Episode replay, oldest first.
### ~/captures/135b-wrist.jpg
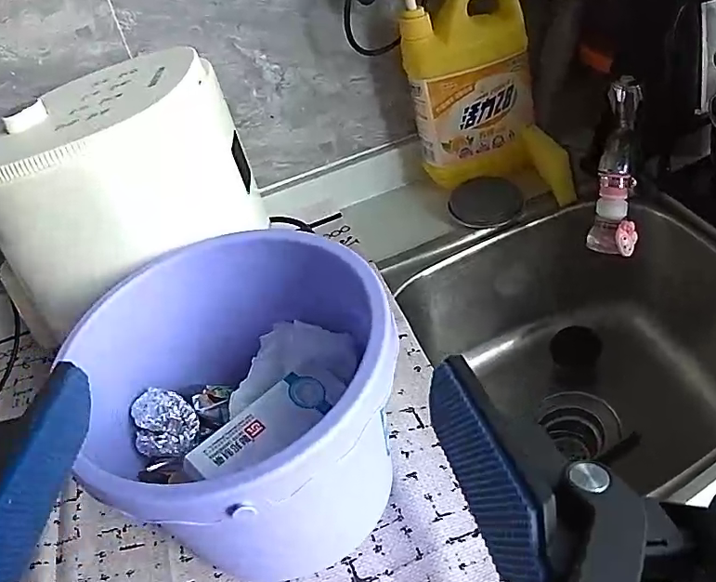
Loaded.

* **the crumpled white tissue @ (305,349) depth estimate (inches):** 14.3
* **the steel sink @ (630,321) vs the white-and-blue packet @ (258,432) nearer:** white-and-blue packet
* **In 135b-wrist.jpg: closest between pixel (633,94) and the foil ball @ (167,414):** foil ball @ (167,414)
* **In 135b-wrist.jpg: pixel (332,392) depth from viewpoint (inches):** 13.7
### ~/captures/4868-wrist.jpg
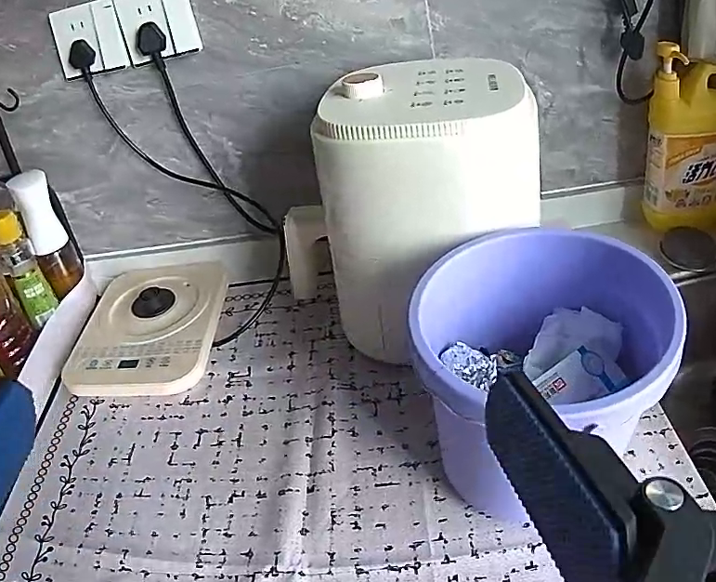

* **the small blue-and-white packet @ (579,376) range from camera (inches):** 15.7
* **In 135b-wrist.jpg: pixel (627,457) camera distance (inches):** 20.9
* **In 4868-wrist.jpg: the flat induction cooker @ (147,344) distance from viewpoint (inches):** 24.2
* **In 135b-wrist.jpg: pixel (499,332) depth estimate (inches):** 25.4
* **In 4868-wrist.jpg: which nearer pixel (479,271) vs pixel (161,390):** pixel (479,271)
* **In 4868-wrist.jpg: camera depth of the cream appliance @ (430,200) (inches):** 18.0
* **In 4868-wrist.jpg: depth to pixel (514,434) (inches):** 4.2
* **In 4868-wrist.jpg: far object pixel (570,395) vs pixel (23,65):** pixel (23,65)
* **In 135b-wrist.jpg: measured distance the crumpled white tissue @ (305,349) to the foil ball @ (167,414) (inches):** 3.9
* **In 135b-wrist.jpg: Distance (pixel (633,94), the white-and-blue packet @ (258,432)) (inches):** 18.2
